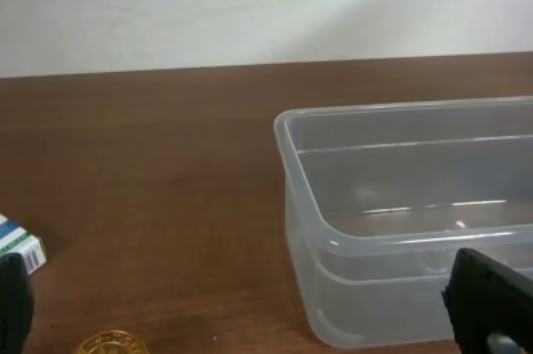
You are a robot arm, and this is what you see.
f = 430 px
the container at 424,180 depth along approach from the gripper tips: 0.222 m
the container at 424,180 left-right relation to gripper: right
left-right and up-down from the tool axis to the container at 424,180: right: 0.146 m, then down: 0.123 m
